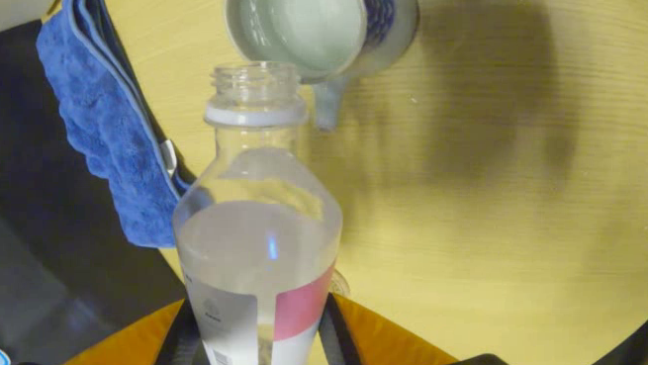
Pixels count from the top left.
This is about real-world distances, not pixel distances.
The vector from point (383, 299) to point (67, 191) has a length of 451 millimeters.
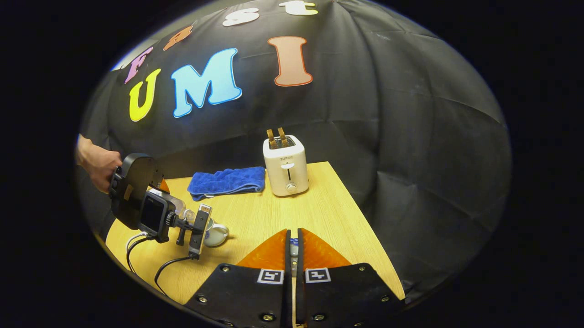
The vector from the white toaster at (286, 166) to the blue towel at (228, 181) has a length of 269 millimeters.
